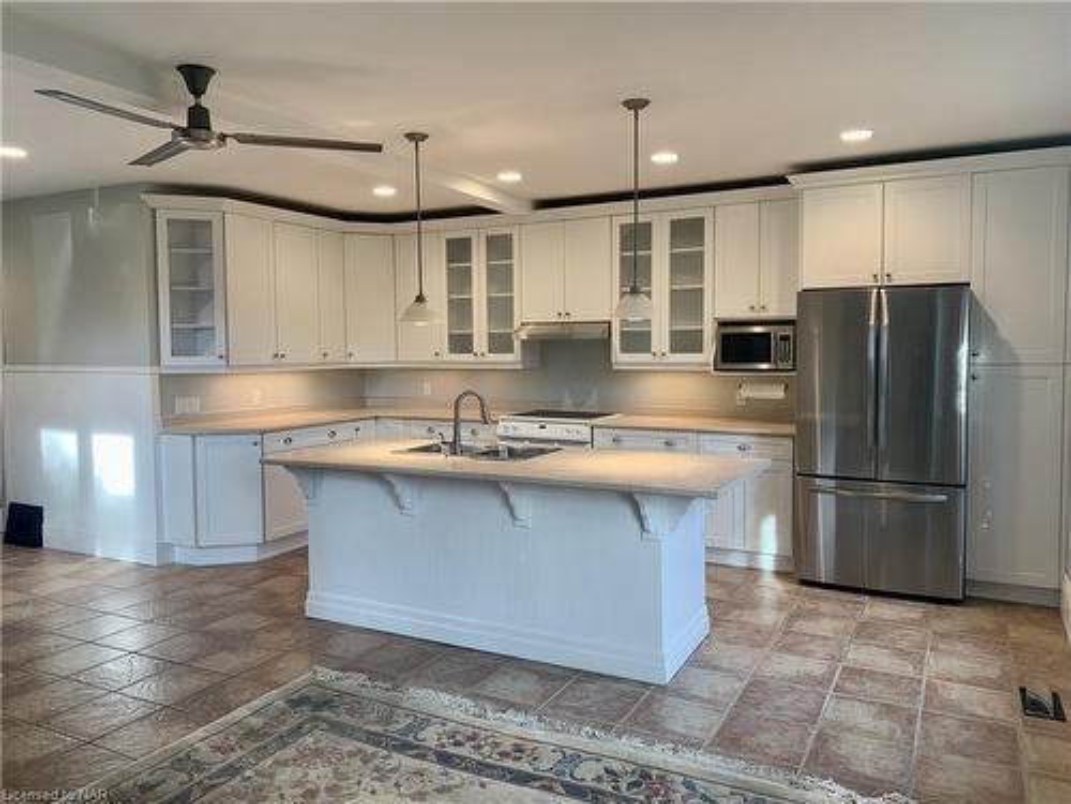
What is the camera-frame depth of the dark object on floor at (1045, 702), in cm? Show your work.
Opposite edges: (1018, 687), (1066, 721)
Real span across the view ≈ 23.5 cm
Apparent span = √((1066 − 1018)² + (721 − 687)²) = 59 px
Focal length ≈ 780 px
Depth = focal length × real span ÷ apparent span = 780 × 23.5 ÷ 59 = 310.7 cm
